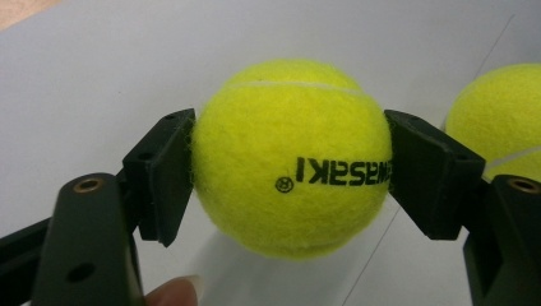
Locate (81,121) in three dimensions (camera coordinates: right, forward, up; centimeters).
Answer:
(-12.1, 17.6, 2.0)

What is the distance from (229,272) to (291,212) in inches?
2.99

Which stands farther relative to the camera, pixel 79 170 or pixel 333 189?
pixel 79 170

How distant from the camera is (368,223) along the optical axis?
0.304 ft

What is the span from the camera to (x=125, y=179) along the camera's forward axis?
0.248 ft

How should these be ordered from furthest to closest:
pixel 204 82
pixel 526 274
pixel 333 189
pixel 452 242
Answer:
pixel 204 82 → pixel 452 242 → pixel 333 189 → pixel 526 274

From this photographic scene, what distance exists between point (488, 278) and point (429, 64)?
20.2 centimetres

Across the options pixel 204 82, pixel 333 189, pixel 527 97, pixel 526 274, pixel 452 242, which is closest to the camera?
pixel 526 274

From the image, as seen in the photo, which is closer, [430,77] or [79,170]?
[79,170]

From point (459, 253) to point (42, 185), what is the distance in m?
0.238

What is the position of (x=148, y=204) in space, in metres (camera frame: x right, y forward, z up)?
(-0.033, 0.076, -0.014)

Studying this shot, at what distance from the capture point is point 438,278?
146 mm

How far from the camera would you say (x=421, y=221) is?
0.279 ft

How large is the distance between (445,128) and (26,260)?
8.10 inches

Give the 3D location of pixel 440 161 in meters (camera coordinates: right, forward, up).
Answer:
(0.048, 0.077, -0.002)

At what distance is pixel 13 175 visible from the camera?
0.157 metres

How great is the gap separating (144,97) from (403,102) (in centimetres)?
18.3

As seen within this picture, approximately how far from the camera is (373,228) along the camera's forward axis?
0.156m

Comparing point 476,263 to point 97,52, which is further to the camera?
point 97,52

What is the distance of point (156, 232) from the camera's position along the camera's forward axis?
0.079 m

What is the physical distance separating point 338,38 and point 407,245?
0.164 metres

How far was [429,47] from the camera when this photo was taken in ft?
0.755

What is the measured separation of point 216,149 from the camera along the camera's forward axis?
0.086m
